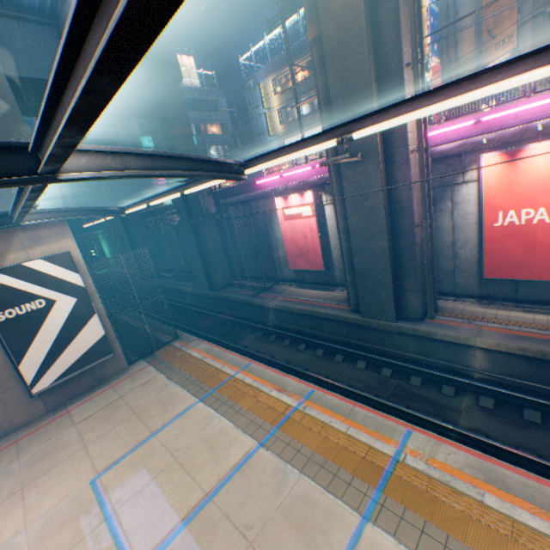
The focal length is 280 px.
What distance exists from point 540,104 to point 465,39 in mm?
19063

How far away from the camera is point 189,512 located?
5805mm

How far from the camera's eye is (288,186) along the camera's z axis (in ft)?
51.1

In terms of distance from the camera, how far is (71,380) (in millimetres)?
10852

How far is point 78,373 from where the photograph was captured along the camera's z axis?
33.7 feet

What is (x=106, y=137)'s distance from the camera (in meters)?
26.2

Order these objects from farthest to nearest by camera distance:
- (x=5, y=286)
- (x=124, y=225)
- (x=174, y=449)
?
(x=124, y=225) > (x=5, y=286) > (x=174, y=449)

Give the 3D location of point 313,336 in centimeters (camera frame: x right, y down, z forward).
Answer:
(197, 316, 1415)

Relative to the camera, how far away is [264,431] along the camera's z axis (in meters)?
7.41

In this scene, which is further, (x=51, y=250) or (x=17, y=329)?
(x=51, y=250)

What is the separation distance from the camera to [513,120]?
29.7ft

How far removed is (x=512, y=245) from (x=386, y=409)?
277 inches

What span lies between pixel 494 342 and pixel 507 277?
257cm

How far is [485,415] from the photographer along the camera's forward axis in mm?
7832

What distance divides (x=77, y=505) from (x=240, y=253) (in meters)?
16.4

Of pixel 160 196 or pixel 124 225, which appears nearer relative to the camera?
pixel 160 196

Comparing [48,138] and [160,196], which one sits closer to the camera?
[48,138]

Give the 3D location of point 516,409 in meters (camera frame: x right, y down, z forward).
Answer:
(6.87, 3.82, 7.80)

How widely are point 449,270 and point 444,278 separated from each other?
418 millimetres

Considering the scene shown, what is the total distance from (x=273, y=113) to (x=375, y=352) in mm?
28849

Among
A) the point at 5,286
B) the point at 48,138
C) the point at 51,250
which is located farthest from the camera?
the point at 51,250

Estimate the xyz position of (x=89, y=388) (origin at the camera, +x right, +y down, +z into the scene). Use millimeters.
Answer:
(-7608, 4678, 11297)

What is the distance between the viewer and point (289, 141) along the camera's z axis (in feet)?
101
